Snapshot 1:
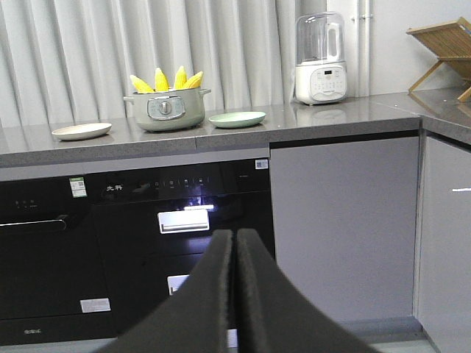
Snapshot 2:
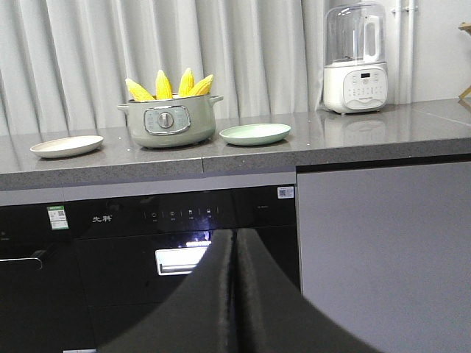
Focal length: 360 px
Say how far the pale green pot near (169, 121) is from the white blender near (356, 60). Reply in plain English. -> That's roughly 2.4 feet.
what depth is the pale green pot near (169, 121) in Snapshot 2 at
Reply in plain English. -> 3.1 feet, roughly.
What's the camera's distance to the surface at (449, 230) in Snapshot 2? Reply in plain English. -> The camera is 3.0 feet from the surface at (449, 230) in Snapshot 2.
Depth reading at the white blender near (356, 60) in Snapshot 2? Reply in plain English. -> It's 4.2 feet away.
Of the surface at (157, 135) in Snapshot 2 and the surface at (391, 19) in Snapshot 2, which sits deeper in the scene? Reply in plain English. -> The surface at (391, 19) in Snapshot 2 is farther.
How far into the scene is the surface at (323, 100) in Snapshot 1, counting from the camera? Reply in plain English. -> About 5.0 feet.
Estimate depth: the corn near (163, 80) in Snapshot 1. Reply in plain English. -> The camera is 4.4 feet from the corn near (163, 80) in Snapshot 1.
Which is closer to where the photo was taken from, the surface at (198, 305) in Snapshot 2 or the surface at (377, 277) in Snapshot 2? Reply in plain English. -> The surface at (198, 305) in Snapshot 2 is closest.
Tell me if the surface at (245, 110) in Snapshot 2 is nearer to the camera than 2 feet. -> nope
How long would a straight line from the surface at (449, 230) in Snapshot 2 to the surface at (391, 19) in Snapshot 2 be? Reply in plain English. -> 2.7 feet
